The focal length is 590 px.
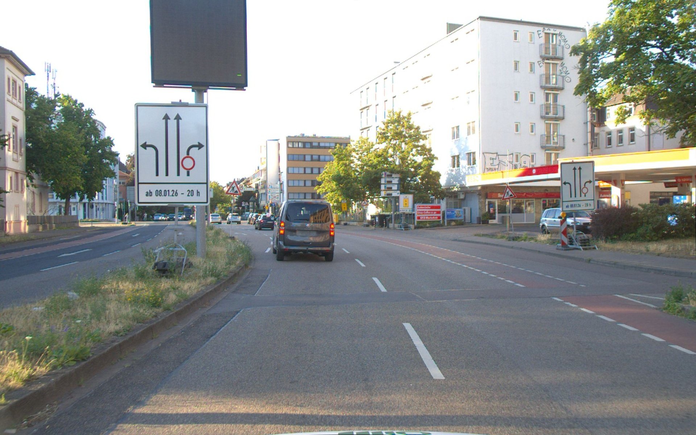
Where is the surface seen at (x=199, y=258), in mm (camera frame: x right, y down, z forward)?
(-4002, 1094, 15198)

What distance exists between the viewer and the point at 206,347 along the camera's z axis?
6638 millimetres

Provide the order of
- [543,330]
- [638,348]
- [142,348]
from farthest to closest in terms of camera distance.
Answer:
[543,330], [638,348], [142,348]

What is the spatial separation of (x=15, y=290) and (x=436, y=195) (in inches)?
1827

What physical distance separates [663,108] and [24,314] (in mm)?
18235

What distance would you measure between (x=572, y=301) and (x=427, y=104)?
181 feet

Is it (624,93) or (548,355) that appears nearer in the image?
(548,355)

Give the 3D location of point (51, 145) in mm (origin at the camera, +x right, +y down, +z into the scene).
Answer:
(-24914, -5405, 48289)

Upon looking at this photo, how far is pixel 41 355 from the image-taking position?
532cm

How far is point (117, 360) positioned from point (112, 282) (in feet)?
15.4

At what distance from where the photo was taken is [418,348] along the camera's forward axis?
6702 millimetres

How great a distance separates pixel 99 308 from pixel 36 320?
694mm

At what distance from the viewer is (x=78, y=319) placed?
7059 millimetres

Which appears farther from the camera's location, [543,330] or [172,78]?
[172,78]

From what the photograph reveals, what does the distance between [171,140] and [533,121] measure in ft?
163

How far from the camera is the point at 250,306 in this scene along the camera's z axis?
9520 mm

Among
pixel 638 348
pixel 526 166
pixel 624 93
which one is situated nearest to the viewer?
pixel 638 348

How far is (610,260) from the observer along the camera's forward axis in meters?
19.1

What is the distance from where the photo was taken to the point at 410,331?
25.0ft

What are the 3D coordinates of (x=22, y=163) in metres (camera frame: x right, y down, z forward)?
(-27.03, -3.92, 47.76)

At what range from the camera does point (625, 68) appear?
17100mm

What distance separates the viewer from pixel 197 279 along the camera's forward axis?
1138 cm

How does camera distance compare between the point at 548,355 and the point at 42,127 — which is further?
the point at 42,127
